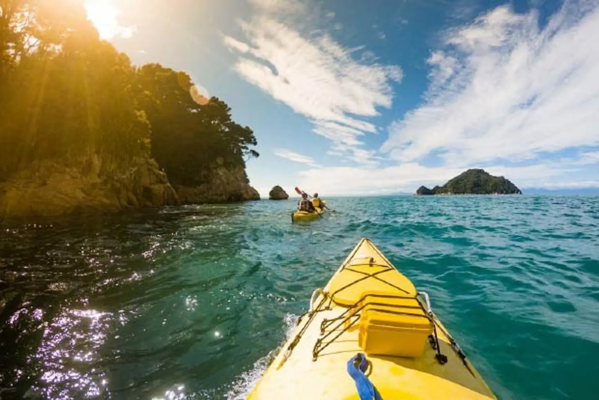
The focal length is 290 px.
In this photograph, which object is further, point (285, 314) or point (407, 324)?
point (285, 314)

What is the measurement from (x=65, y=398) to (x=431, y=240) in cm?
1309

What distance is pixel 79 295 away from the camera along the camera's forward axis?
6.55 meters

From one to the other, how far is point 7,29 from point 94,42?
6.67 meters

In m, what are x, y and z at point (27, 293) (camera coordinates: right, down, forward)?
(-6.03, 2.08, 6.38)

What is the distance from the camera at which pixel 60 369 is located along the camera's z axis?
396cm

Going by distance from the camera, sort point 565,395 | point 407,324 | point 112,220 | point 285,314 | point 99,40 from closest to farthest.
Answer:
point 407,324 → point 565,395 → point 285,314 → point 112,220 → point 99,40

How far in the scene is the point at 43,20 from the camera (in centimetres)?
2167

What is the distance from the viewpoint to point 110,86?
26.4m

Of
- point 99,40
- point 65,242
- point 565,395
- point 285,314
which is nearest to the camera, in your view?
point 565,395

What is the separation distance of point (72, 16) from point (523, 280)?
3341 cm

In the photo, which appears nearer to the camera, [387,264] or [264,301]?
[387,264]

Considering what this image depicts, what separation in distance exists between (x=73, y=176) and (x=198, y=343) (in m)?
25.7

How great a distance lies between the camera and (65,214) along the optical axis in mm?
22828

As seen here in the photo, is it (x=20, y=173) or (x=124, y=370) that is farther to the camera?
(x=20, y=173)

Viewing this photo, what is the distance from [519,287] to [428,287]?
83.7 inches

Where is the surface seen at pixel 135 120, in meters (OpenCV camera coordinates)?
(-16.74, -8.15, 29.36)

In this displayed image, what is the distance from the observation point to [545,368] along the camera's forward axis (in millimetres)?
4094

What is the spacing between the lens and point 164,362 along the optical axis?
4215 millimetres

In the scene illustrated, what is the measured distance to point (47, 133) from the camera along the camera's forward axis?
22.1 meters

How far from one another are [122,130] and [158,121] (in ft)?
66.3

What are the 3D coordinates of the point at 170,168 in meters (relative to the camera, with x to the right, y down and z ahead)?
(-20.85, -5.08, 46.66)

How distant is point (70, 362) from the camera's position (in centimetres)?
413
